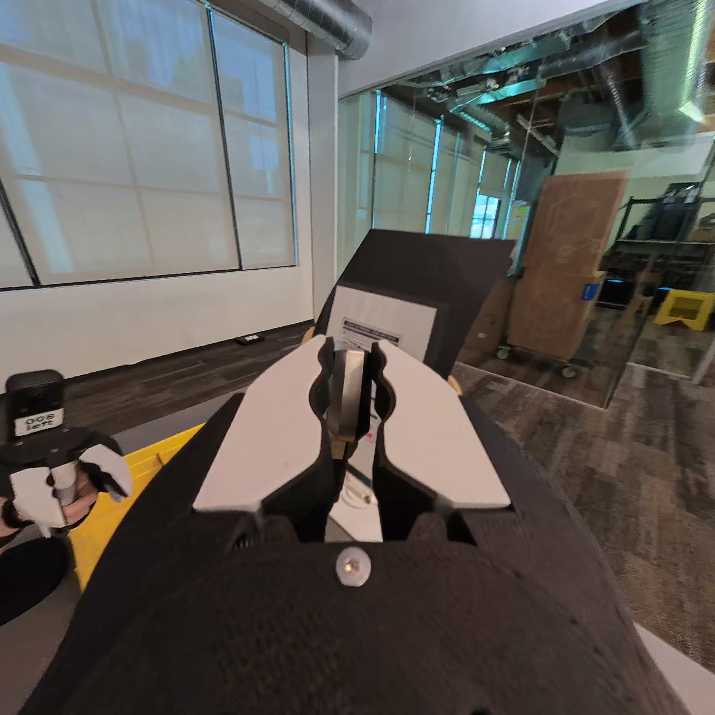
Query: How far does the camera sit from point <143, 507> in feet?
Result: 0.2 ft
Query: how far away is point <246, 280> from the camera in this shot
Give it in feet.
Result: 10.5 ft
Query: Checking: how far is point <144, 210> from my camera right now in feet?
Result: 8.1 ft
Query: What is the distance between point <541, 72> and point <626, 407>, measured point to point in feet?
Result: 11.3 ft
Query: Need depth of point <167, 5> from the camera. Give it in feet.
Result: 7.3 ft
